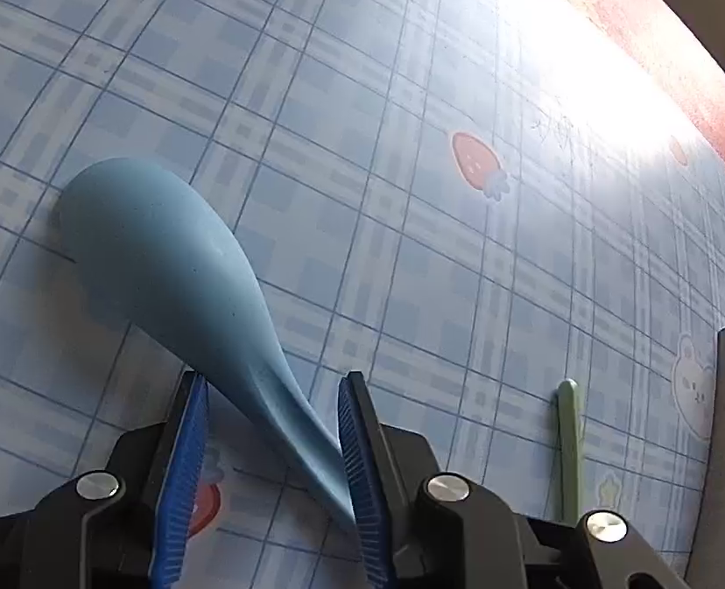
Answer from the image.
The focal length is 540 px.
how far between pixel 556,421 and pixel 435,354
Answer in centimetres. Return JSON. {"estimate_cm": 6.3}
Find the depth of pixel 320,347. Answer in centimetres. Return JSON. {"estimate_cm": 14.9}
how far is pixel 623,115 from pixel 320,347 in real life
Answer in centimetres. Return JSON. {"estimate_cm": 25.6}
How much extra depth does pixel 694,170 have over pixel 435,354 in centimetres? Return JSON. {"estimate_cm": 16.9}
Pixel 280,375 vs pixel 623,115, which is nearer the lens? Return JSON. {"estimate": "pixel 280,375"}
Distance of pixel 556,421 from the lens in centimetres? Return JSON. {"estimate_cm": 19.1}
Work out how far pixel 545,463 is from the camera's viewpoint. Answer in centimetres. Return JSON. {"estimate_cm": 18.3}
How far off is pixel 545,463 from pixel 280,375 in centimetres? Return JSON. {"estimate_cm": 11.2}
